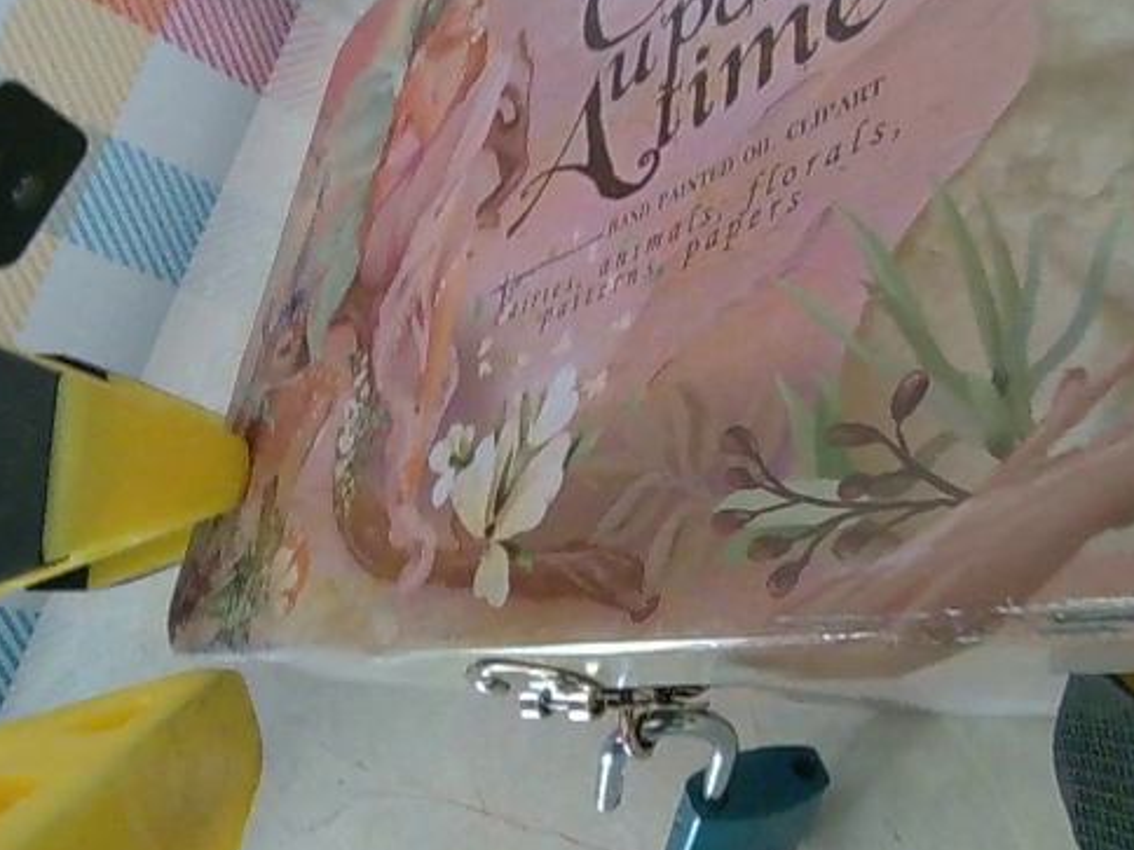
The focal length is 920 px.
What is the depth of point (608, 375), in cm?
11.6
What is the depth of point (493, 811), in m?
0.230
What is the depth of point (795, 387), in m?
0.093
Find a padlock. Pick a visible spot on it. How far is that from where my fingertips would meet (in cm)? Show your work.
Where the fingertips would meet: at (657, 713), depth ≈ 9.3 cm
Padlock: at (729, 837), depth ≈ 14.9 cm
Ahead = object depth − fingertip depth = 14.9 − 9.3 = 5.6 cm
Right of the fingertips ≈ 1.3 cm
Down from the fingertips ≈ 4.2 cm
Distance = √(ahead² + right² + down²) = √(5.6² + 1.3² + 4.2²) = 7.1 cm
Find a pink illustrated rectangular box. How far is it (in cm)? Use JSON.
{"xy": [844, 247], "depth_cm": 9.5}
